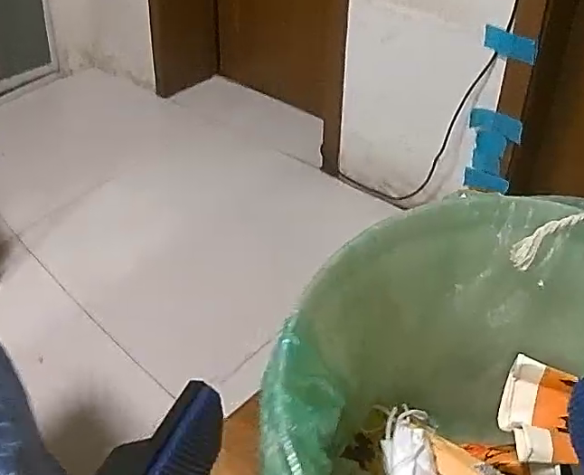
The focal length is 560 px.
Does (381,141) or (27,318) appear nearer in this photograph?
(27,318)

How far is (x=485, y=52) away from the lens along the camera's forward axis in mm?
1166

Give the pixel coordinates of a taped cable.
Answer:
(489, 147)

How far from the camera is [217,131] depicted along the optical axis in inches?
76.69

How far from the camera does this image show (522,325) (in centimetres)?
31.9

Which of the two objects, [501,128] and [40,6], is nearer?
[501,128]

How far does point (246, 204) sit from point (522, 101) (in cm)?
82.7

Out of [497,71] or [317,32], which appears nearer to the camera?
[497,71]

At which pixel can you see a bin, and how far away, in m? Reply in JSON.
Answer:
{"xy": [303, 376], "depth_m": 0.239}

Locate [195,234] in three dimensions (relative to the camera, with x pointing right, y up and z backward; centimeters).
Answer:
(-26.7, 0.8, -152.8)

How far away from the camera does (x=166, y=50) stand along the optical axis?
207.3cm

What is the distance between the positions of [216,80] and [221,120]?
37.1 centimetres

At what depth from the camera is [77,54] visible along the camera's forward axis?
94.81 inches

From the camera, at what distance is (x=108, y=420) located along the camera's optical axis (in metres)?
1.10

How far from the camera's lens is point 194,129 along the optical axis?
1969 mm

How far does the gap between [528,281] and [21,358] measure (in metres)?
1.23

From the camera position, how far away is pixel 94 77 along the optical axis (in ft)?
7.79

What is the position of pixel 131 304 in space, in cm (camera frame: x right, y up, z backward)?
(-40.2, -16.1, -134.1)

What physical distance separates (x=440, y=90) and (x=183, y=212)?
79.3 cm
